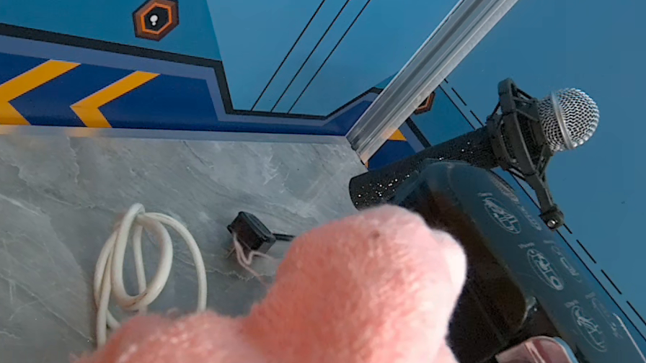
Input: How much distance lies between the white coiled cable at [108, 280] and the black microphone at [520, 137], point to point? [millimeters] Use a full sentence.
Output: The vector from the white coiled cable at [108, 280] to the black microphone at [520, 137] has a length of 361 mm.
